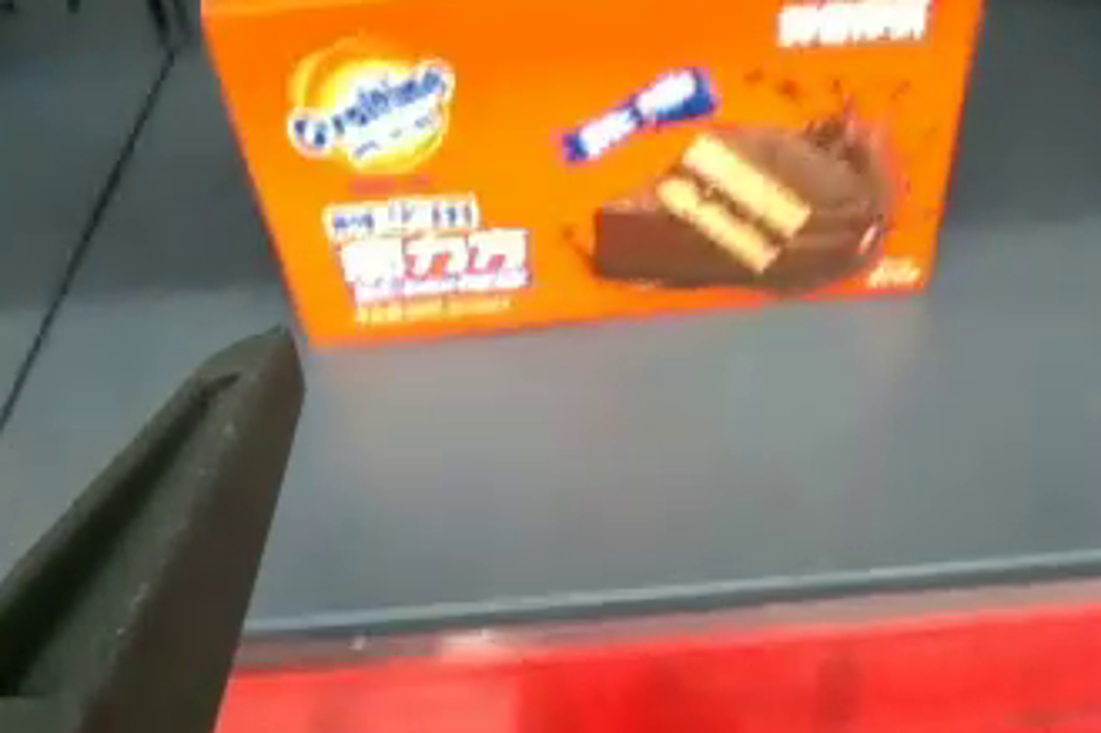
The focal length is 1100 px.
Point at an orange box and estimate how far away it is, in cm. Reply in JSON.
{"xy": [594, 115], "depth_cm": 26.1}
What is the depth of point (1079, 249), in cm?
33.1
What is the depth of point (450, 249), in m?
0.28
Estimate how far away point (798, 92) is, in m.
0.26
